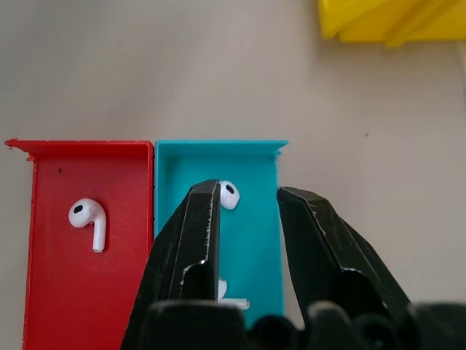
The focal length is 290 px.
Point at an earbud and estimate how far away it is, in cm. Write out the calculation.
Location: (86, 211)
Opposite edges: (75, 202), (105, 237)
Apparent size = √((105 - 75)² + (237 - 202)²) = 46 px
Actual size ≈ 2.5 cm
Distance from the camera = focal length · actual size / apparent size = 290 · 2.5 / 46 = 15.8 cm
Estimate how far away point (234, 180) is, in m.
0.172
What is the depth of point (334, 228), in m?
0.069
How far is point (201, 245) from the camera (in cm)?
6.4
